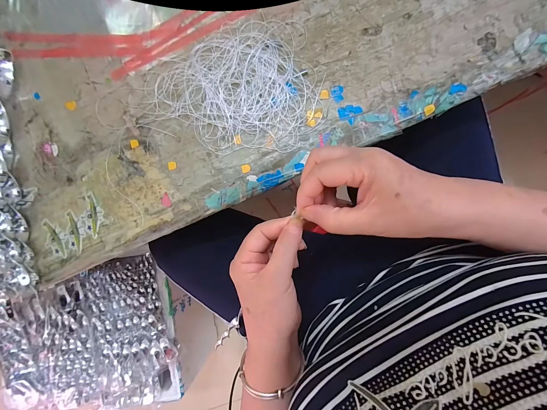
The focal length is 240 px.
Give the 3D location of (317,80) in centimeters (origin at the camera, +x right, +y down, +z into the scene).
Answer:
(5.3, -15.2, 29.7)

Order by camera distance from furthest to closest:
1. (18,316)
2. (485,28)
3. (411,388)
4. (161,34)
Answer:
1. (18,316)
2. (161,34)
3. (485,28)
4. (411,388)

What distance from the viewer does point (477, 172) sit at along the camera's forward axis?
1.166 ft

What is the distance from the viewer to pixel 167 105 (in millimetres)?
326

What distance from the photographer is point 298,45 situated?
302 millimetres

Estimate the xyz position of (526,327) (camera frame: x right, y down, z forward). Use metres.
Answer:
(0.134, 0.065, 0.130)

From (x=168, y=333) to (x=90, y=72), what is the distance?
64.4cm

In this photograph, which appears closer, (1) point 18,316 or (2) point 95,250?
(2) point 95,250

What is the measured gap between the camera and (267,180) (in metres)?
0.306

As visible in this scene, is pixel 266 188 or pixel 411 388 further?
pixel 266 188

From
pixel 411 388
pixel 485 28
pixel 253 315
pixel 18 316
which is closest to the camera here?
pixel 411 388

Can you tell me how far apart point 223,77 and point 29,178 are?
0.324 m

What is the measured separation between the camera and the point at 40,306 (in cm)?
68.7

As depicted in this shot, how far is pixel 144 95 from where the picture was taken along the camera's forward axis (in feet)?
1.088

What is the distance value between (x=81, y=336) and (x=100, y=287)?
0.125 m

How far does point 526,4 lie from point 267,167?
1.095 feet

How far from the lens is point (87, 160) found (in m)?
0.343

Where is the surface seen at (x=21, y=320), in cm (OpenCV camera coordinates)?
(-71.4, 32.8, 69.0)

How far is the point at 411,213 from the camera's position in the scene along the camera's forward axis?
17.5 centimetres

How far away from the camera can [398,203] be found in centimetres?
17.5

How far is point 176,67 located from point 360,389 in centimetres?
39.1

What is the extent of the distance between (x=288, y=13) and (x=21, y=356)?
41.11 inches
